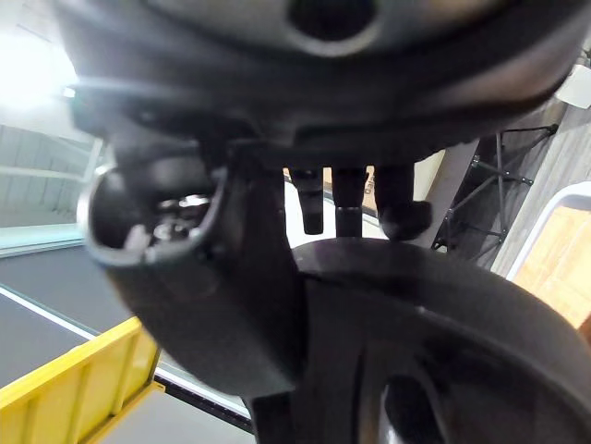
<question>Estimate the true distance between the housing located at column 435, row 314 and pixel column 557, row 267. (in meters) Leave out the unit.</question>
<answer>0.496</answer>
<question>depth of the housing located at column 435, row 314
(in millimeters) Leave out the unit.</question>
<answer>78</answer>
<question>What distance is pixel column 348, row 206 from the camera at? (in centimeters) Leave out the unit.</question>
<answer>15.7</answer>
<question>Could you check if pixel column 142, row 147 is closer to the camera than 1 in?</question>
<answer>no</answer>
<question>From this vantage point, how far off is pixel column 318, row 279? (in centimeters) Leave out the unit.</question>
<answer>7.6</answer>
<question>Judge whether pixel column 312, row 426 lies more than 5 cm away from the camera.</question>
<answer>yes</answer>
